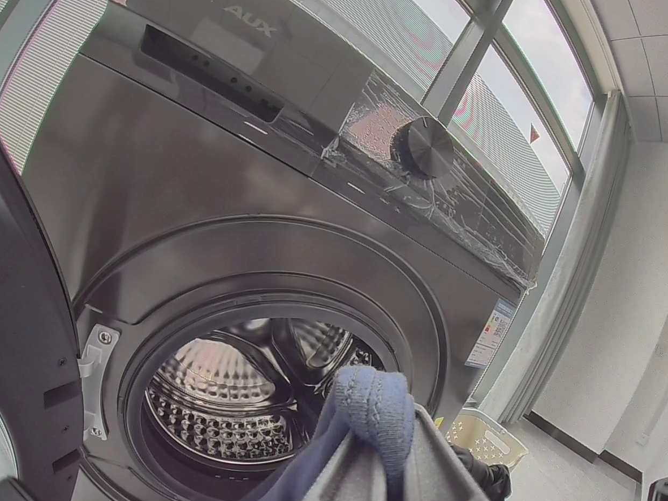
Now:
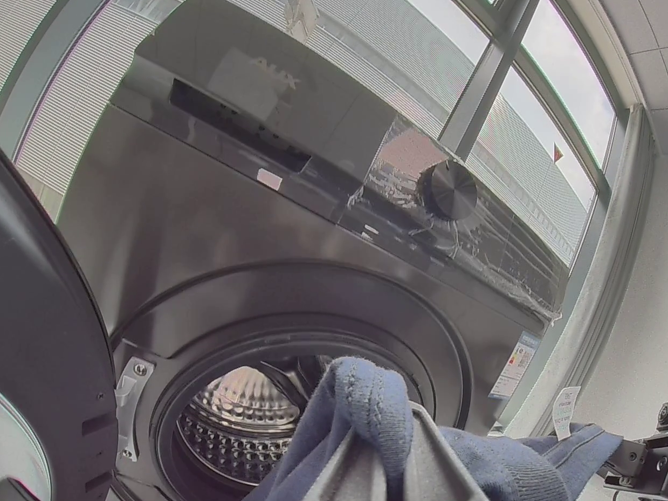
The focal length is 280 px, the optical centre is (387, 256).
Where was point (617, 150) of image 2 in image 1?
[592, 134]
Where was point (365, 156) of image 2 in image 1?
[341, 107]
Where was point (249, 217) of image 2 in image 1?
[220, 169]
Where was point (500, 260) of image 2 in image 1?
[476, 223]
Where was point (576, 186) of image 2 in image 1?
[550, 169]
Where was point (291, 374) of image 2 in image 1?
[266, 349]
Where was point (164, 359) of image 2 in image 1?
[129, 325]
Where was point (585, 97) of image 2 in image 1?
[562, 81]
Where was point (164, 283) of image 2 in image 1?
[131, 240]
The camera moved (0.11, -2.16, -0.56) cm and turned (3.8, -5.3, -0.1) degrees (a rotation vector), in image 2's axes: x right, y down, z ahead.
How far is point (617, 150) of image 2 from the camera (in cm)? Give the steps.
Same point in image 1: (592, 134)
Lens distortion: too large to triangulate
Estimated depth ≈ 179.3 cm
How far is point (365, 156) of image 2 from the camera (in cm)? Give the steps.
Same point in image 1: (341, 107)
Lens distortion: too large to triangulate
Estimated depth ≈ 22.4 cm
